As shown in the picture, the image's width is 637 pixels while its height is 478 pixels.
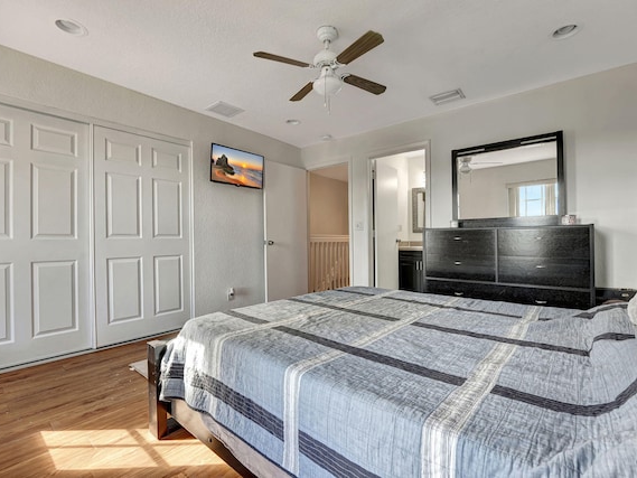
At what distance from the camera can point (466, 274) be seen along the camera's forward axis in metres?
2.94

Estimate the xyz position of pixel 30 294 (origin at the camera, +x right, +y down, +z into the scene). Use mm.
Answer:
(-2232, 435, 2483)

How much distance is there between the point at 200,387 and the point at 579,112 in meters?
3.53

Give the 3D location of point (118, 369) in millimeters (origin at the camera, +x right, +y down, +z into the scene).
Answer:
(-1504, 985, 2393)

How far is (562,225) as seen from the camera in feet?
8.23

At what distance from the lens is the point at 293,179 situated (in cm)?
451

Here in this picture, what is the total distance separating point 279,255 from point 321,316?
9.25 ft

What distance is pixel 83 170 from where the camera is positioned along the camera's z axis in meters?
2.75

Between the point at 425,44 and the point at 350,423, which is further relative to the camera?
the point at 425,44

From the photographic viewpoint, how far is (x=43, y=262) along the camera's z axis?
254 centimetres

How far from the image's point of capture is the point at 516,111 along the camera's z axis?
3011 millimetres

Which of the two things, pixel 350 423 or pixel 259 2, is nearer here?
pixel 350 423

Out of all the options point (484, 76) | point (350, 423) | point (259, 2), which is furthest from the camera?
point (484, 76)

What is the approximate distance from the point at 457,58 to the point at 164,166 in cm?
288

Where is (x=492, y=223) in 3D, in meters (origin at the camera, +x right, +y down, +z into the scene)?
(1.74, -0.16, 3.12)

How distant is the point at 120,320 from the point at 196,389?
217cm

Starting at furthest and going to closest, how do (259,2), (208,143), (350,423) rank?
(208,143)
(259,2)
(350,423)

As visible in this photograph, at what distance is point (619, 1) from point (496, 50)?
67cm

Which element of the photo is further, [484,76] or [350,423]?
[484,76]

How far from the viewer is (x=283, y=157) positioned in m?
4.53

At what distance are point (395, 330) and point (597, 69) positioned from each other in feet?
9.79

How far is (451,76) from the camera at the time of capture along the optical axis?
8.90 ft

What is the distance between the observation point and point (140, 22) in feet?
6.77
